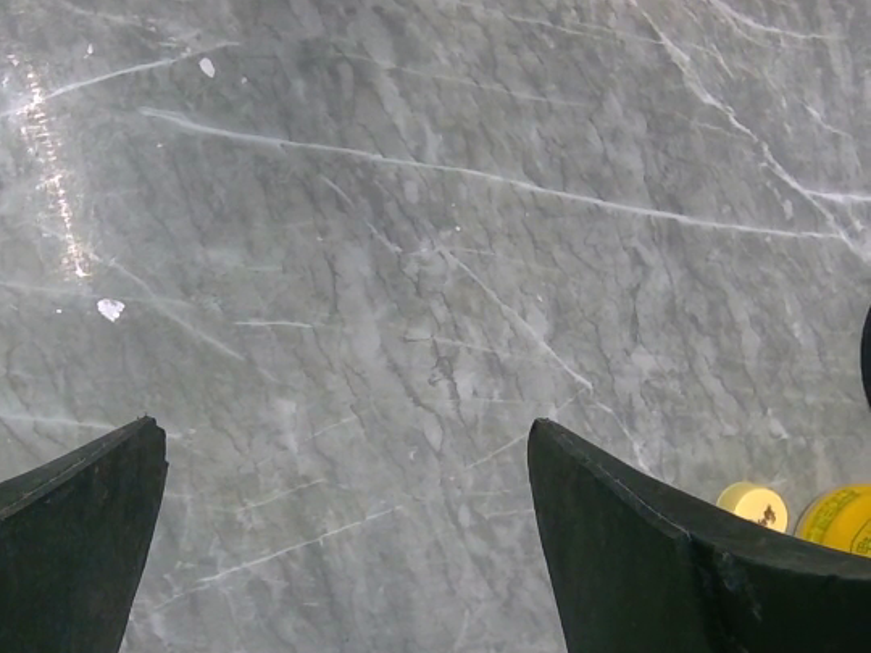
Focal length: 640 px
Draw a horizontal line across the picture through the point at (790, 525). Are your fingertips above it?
Yes.

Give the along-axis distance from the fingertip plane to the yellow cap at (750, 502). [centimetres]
Measured along the approach axis, the fingertips are short of the yellow cap at (750, 502) by 5.4 centimetres.

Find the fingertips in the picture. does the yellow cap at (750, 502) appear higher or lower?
In the picture, the yellow cap at (750, 502) appears lower than the fingertips.

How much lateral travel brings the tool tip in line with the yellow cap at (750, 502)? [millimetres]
To be in line with the yellow cap at (750, 502), the fingertips should slide 181 millimetres right.

